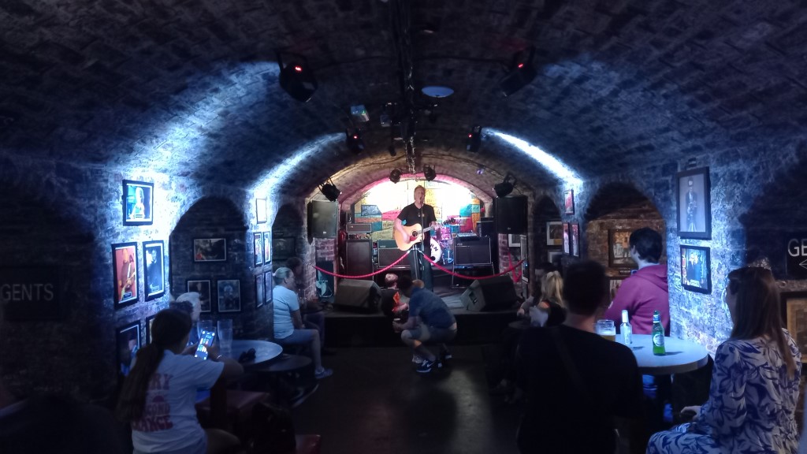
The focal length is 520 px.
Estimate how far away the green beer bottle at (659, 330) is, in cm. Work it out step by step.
Endpoints: (655, 310), (659, 355)
Physical span ≈ 30.8 cm
Apparent span = √((659 - 655)² + (355 - 310)²) = 45 px
Distance = focal length · physical span / apparent span = 520 · 30.8 / 45 = 355.9 cm
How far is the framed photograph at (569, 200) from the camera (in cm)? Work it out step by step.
Endpoints: (568, 189), (570, 214)
Physical span ≈ 37.5 cm
Apparent span = √((570 - 568)² + (214 - 189)²) = 25 px
Distance = focal length · physical span / apparent span = 520 · 37.5 / 25 = 780.0 cm
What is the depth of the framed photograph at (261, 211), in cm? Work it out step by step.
Endpoints: (261, 198), (261, 223)
Physical span ≈ 35.8 cm
Apparent span = 223 - 198 = 25 px
Distance = focal length · physical span / apparent span = 520 · 35.8 / 25 = 744.6 cm
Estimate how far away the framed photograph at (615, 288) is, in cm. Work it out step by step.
Endpoints: (625, 275), (609, 300)
Physical span ≈ 40.8 cm
Apparent span = √((625 - 609)² + (300 - 275)²) = 30 px
Distance = focal length · physical span / apparent span = 520 · 40.8 / 30 = 707.2 cm
